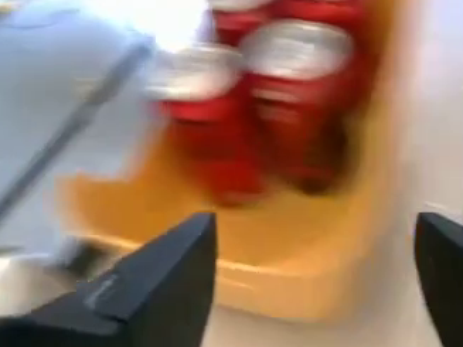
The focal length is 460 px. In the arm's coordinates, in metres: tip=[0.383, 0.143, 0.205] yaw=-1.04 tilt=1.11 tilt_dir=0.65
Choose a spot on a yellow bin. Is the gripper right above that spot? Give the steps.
Yellow bin: pixel (272, 271)
Going straight down, the gripper lands: below the image
Gap right in the image ≈ -0.028 m
Gap up in the image ≈ 0.040 m
Image right, in the arm's axes = (cos(yaw), sin(yaw)) = (cos(-1.04), sin(-1.04)) = (0.506, -0.862)
Image up, in the arm's axes = (-sin(yaw), cos(yaw)) = (0.862, 0.506)
Move = gap right * image right + gap up * image up = -0.028 * (0.506, -0.862) + 0.040 * (0.862, 0.506) = (0.020, 0.044) m
New position = tip + move = (0.383, 0.143) + (0.020, 0.044) = (0.403, 0.187) m
Distance to move = sqrt(0.020^2 + 0.044^2) = 0.048 m
Lined up (within 0.02 m)? 0.048 >= 0.02, so no
